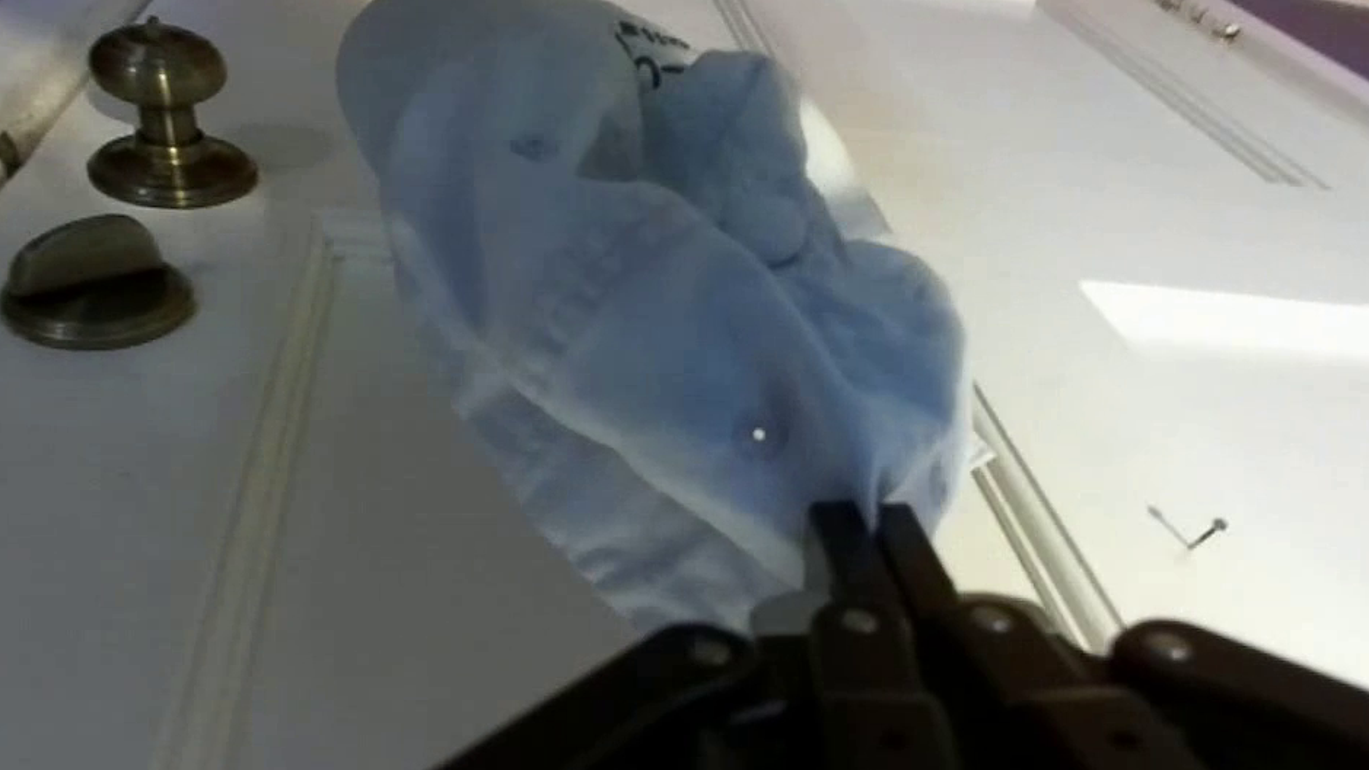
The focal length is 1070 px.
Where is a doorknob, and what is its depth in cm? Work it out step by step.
Location: (165, 165)
Edge pixels: (172, 25), (172, 207)
Size in the image = 207 - 25 = 182 px
Real size: about 7.4 cm
Depth = focal length * real size / size in the image = 1070 * 7.4 / 182 = 43.5 cm
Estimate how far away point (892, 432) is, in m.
0.164
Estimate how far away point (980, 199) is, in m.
0.632
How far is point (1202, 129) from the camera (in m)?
0.826
